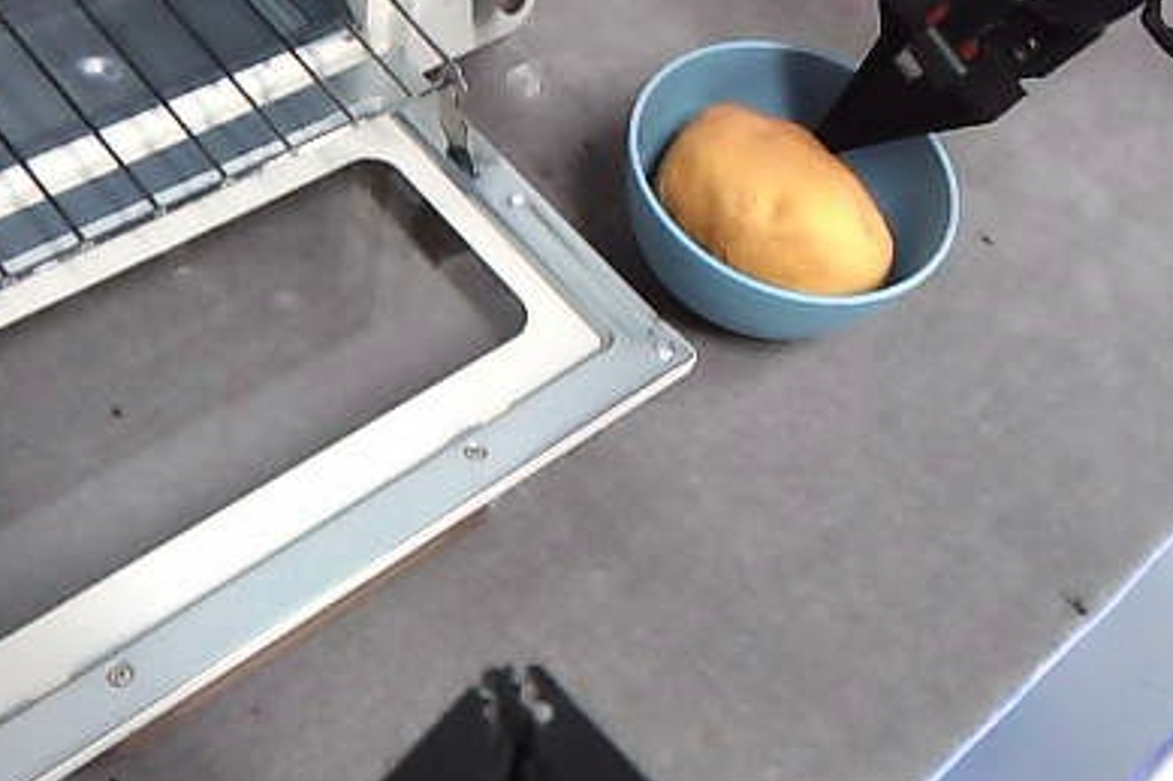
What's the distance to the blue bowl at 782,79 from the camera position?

51.9 cm from the camera.

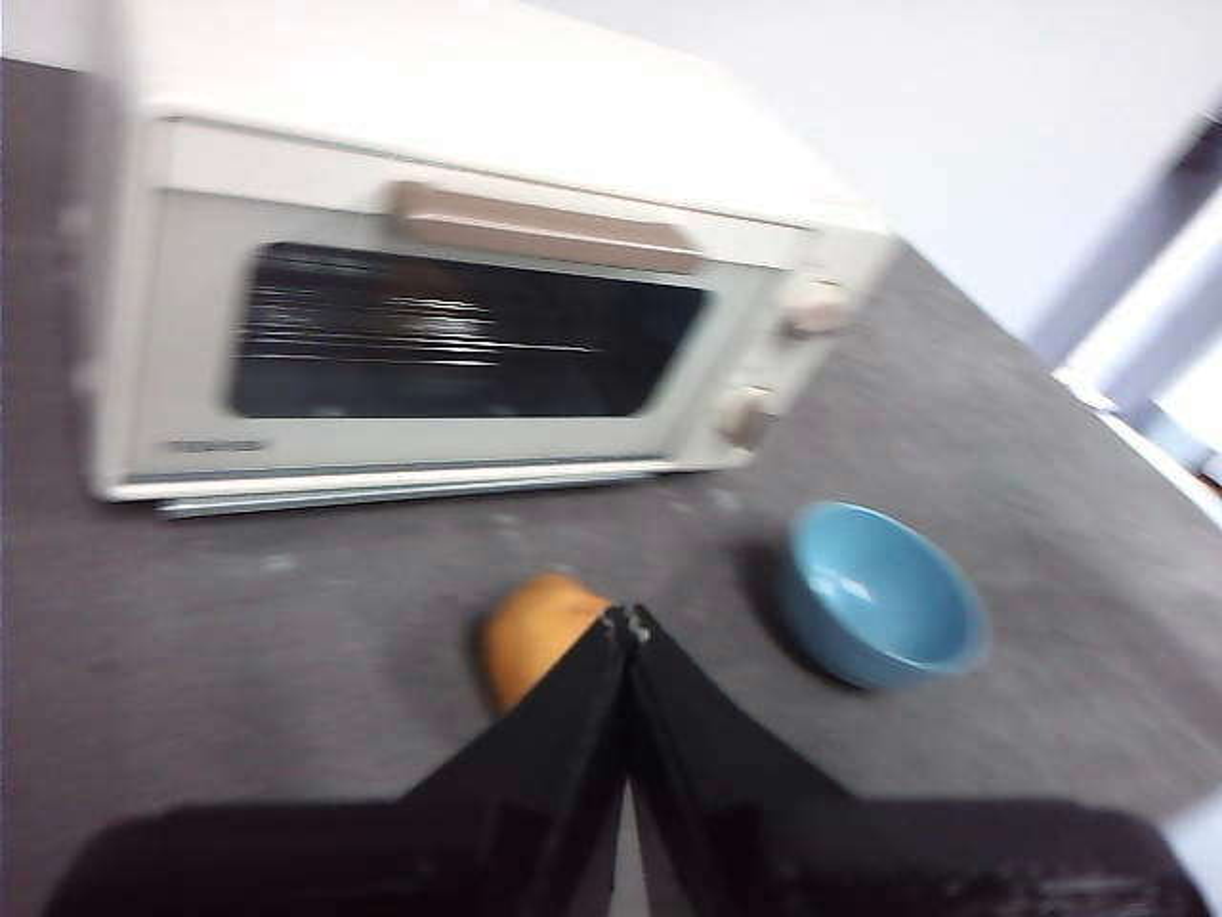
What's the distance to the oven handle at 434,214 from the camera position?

30.4 cm from the camera.

